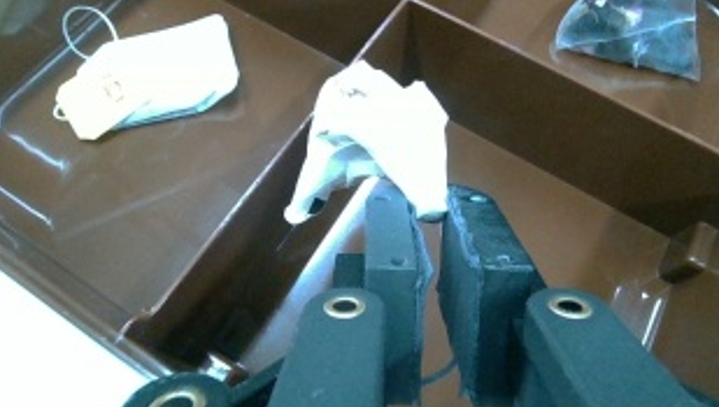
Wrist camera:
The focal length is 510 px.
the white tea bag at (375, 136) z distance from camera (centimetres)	10
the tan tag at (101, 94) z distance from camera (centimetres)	19
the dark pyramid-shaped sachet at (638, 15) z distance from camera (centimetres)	19
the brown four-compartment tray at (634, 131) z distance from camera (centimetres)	15
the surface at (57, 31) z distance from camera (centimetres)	20
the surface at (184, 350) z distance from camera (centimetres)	14
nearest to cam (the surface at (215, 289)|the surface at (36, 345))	surface at (215, 289)
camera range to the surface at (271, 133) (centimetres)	19
